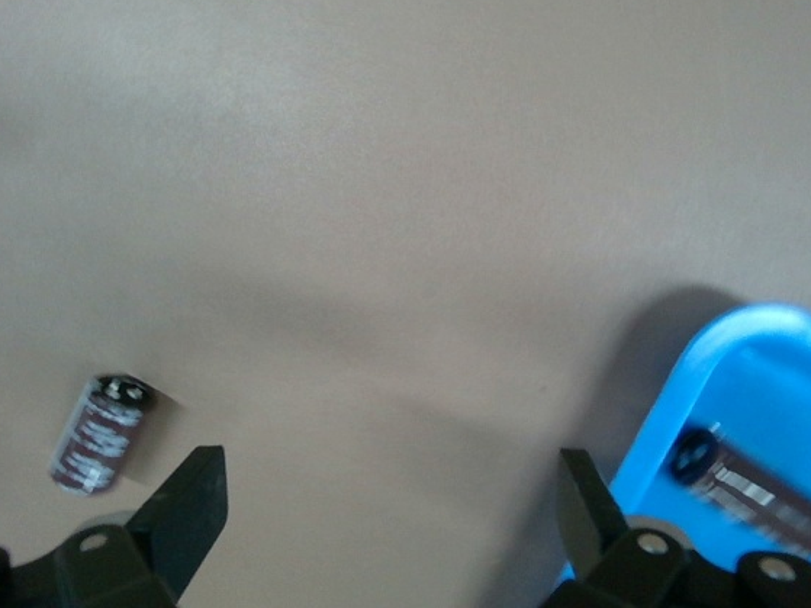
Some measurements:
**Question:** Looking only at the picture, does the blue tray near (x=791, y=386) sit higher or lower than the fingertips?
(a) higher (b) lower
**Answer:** (a) higher

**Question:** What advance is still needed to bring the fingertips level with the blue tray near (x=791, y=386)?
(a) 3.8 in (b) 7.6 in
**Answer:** (a) 3.8 in

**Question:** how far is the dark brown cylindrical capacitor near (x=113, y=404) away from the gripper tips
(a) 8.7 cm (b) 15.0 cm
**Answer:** (b) 15.0 cm

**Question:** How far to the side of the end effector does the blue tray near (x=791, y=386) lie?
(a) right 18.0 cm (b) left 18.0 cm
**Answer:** (a) right 18.0 cm

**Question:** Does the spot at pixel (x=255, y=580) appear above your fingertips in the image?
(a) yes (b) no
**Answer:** (b) no

